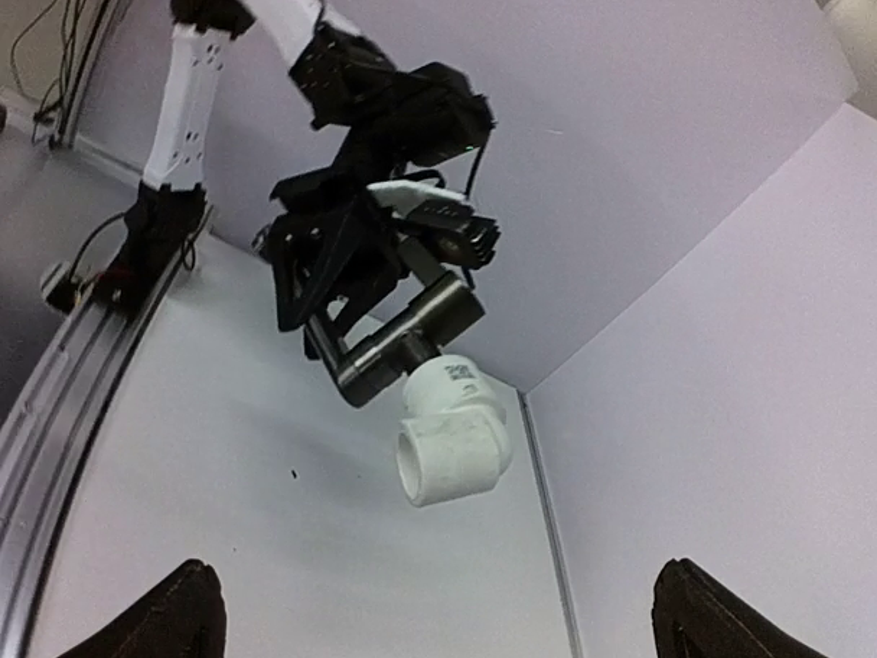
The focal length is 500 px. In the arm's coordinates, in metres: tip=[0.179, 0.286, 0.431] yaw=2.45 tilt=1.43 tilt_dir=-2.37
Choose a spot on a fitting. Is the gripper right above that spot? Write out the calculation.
Fitting: at (455, 437)
Going straight down, the gripper lands: below the picture
Error right in the picture ≈ 0.026 m
Error up in the picture ≈ 0.084 m
Picture right, in the arm's axes = (cos(yaw), sin(yaw)) = (cos(2.45), sin(2.45)) = (-0.770, 0.638)
Picture up, in the arm's axes = (-sin(yaw), cos(yaw)) = (-0.638, -0.770)
Move = error right × picture right + error up × picture up = 0.026 × (-0.770, 0.638) + 0.084 × (-0.638, -0.770) = (-0.074, -0.048) m
New position = tip + move = (0.179, 0.286) + (-0.074, -0.048) = (0.105, 0.238) m
Distance to move = √((-0.074)² + (-0.048)²) = 0.088 m
Lined up (within 0.02 m)? 0.088 ≥ 0.02, so no
